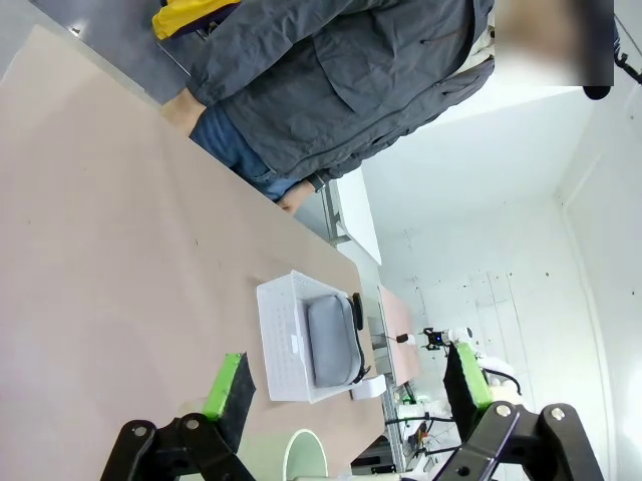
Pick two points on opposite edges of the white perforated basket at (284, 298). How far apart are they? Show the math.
Actual size ≈ 21.0 cm
Edges: (299, 273), (310, 402)
Apparent size = √((310 - 299)² + (402 - 273)²) = 129 px
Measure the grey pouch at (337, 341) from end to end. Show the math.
Actual size ≈ 18.6 cm
Edges: (332, 295), (342, 385)
Apparent size = √((342 - 332)² + (385 - 295)²) = 91 px
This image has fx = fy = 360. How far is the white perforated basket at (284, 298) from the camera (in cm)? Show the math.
Depth = focal length × actual size / apparent size = 360 × 21.0 / 129 = 58.6 cm
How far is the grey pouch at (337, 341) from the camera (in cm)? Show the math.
Depth = focal length × actual size / apparent size = 360 × 18.6 / 91 = 73.6 cm
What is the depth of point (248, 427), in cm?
47.2
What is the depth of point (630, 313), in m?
2.164
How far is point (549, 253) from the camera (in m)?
3.263
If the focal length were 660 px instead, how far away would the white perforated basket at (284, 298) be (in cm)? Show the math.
Depth = focal length × actual size / apparent size = 660 × 21.0 / 129 = 107.4 cm
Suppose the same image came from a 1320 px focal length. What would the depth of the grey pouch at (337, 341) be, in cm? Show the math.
Depth = focal length × actual size / apparent size = 1320 × 18.6 / 91 = 269.8 cm
